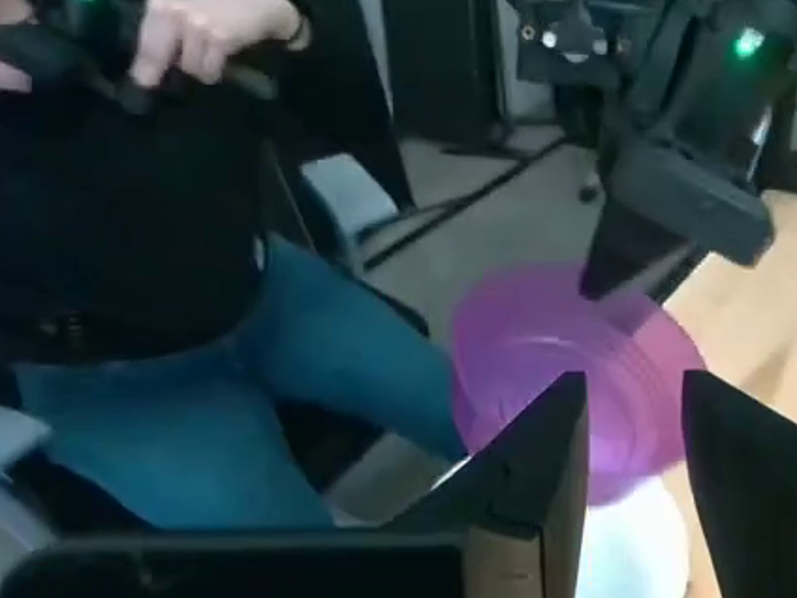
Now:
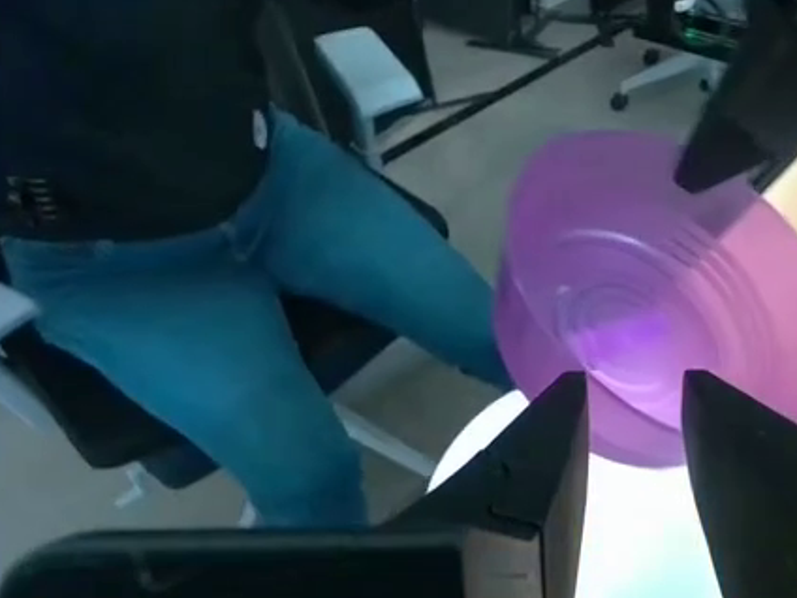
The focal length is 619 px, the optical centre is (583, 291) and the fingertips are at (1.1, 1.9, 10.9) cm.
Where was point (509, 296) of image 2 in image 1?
[461, 395]
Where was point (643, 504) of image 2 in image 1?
[596, 533]
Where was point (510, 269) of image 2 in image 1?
[459, 375]
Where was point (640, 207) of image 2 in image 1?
[562, 315]
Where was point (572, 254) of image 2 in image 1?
[511, 357]
